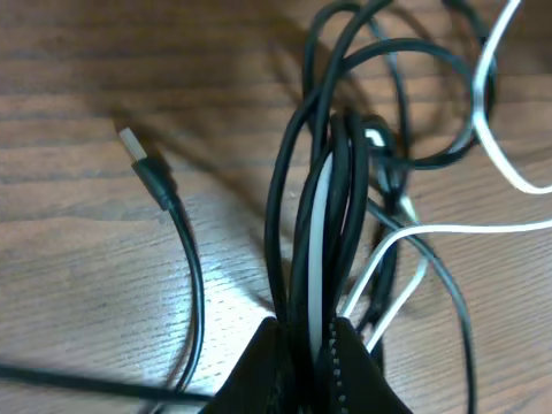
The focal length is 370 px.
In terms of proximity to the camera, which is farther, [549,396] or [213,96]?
[549,396]

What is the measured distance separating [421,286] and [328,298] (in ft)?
0.455

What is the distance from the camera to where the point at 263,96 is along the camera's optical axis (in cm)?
16.5

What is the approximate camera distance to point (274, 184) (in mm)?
168

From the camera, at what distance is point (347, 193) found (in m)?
0.093

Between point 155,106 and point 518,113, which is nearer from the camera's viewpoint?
point 155,106

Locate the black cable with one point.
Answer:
(194, 300)

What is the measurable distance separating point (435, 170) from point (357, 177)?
0.391ft

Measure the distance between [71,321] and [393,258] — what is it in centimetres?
15.5

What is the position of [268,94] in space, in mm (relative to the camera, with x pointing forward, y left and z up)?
(165, 3, 49)

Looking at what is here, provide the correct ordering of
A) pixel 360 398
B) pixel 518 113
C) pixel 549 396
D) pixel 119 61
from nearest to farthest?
1. pixel 360 398
2. pixel 119 61
3. pixel 518 113
4. pixel 549 396

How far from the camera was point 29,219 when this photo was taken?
0.156 metres

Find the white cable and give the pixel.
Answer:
[489,228]

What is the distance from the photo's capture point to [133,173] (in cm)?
16.1

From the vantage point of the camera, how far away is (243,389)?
61 mm

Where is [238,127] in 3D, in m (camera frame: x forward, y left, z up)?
(0.166, 0.016, 0.035)

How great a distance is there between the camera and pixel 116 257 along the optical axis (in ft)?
0.546

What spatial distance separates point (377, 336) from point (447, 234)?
0.069 meters

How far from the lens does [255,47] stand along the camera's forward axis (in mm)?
160
